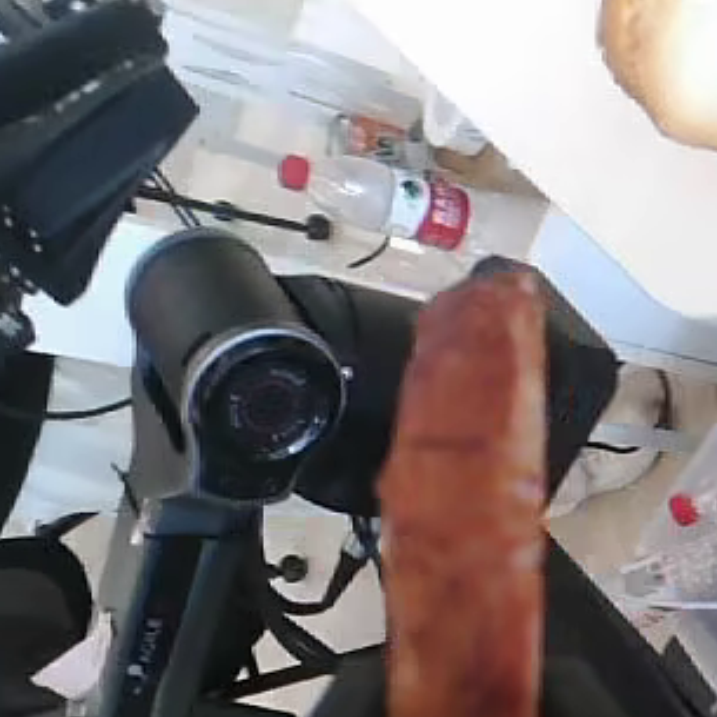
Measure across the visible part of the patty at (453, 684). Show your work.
Physical size: about 1.3 cm
Opposite edges: (386, 684), (541, 684)
Apparent size = 541 - 386 = 155 px
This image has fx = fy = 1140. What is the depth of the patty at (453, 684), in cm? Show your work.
Distance = focal length * physical size / apparent size = 1140 * 1.3 / 155 = 9.6 cm
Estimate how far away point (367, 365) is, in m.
0.46
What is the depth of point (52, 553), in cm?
211.9
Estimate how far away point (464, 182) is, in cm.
113.7
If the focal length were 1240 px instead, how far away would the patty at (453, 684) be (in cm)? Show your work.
Distance = focal length * physical size / apparent size = 1240 * 1.3 / 155 = 10.4 cm
